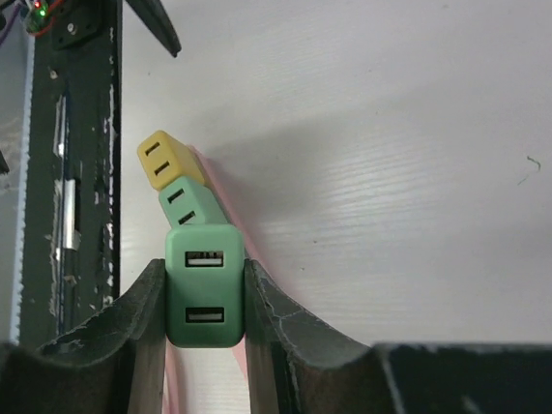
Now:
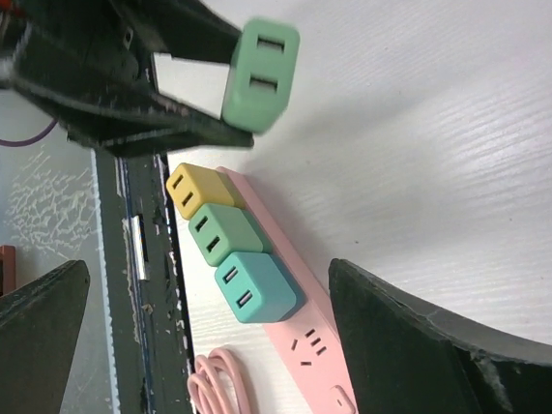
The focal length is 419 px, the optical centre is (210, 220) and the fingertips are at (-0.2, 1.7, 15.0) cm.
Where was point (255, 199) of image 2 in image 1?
[217, 184]
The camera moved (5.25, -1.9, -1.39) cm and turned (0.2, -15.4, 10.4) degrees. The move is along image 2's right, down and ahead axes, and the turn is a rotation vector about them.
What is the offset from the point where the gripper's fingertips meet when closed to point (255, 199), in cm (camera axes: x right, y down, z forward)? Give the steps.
Match in image 1: (217, 184)
Lens distortion: small
Corrected for the turn = (217, 184) rotated by (-0.2, 15.4, -10.4) degrees = (325, 173)
Parallax in x = 325 − 255 = 70 px
Pixels from centre = 325 − 210 = 115 px
Depth = (focal length × move right − pixels from centre × move ahead) / parallax = (419 × 5.25 − 115 × (-1.39)) / 70 = (2199.75 − (-159.85)) / 70 = 2359.6 / 70 = 33.7 cm
Right of the camera = (x − centre x) × depth / focal length = (255 − 210) × 33.7 / 419 = 3.6 cm
Down from the camera = (y − centre y) × depth / focal length = (199 − 220) × 33.7 / 419 = -1.7 cm
Offset = (right, down, depth) − fingertips = (3.6, -1.7, 33.7) − (-0.2, 1.7, 15.0) = (3.8, -3.4, 18.7) cm
Would the fingertips close on that exact spot? no
